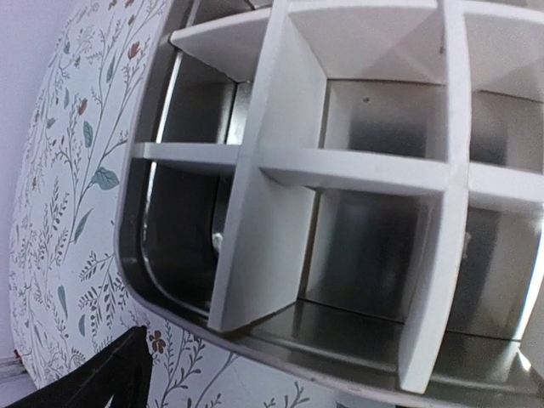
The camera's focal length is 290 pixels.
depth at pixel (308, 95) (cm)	8.8
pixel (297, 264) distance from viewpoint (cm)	9.8
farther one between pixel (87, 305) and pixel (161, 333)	pixel (87, 305)
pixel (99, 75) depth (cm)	20.3
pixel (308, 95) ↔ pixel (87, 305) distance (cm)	21.4
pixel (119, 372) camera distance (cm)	6.9
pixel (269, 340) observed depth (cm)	6.5
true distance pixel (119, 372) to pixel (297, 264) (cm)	6.9
